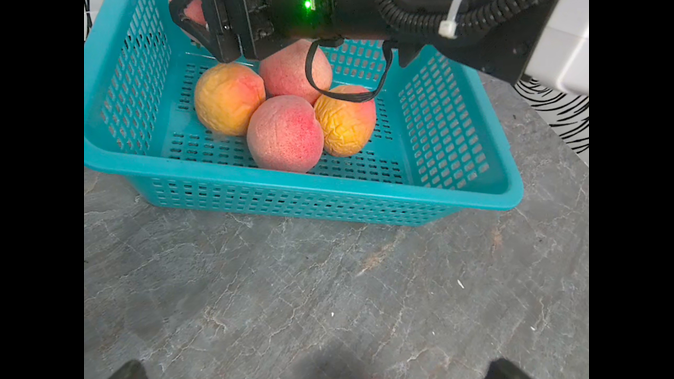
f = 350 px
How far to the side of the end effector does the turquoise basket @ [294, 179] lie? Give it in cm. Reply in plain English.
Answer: Just about 1.4cm to the left.
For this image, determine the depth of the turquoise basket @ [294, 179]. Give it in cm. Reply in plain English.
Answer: Estimated at 24.2cm.
